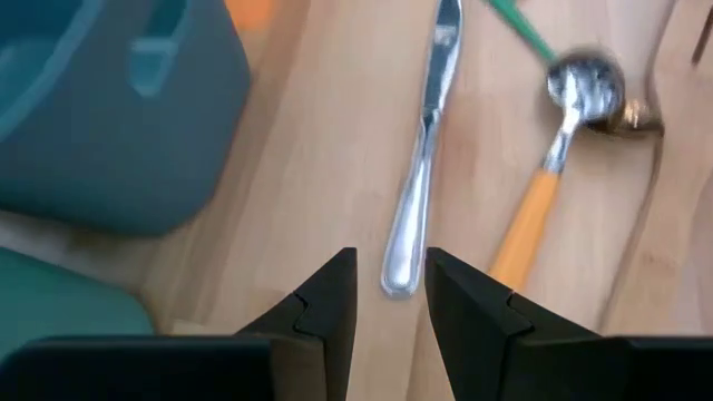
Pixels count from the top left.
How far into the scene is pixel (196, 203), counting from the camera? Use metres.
About 0.217 m.
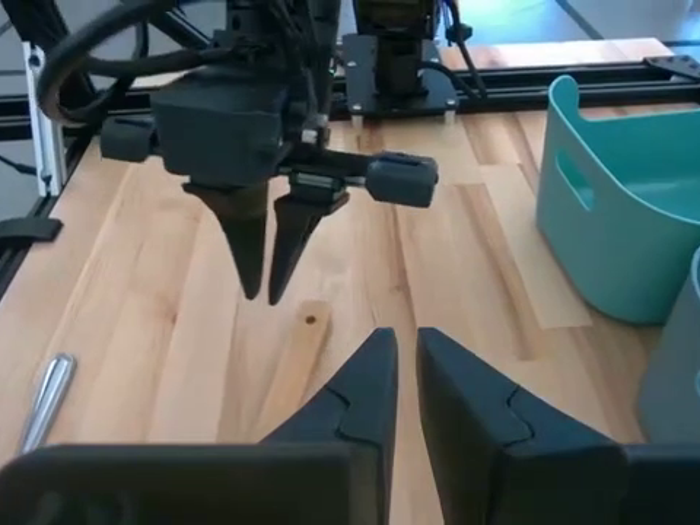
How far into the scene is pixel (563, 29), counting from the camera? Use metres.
About 2.761 m.
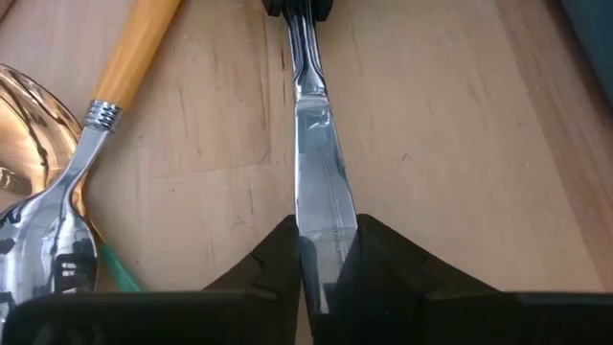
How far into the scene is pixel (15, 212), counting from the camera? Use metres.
About 0.092 m.
